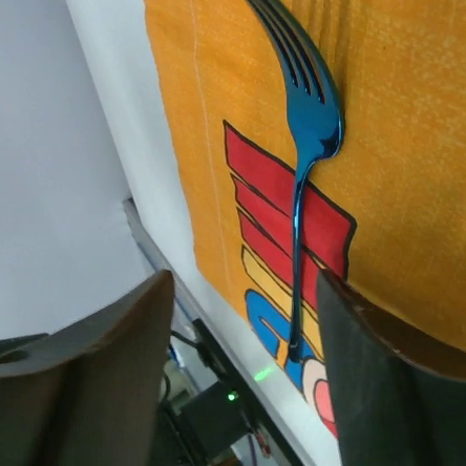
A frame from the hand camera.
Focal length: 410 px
lateral delta fingertips to the blue fork at (x=297, y=188) right by 1.8 centimetres
Tool tip moves 0.74 centimetres along its heading. Still short of the blue fork at (x=297, y=188) afterwards? yes
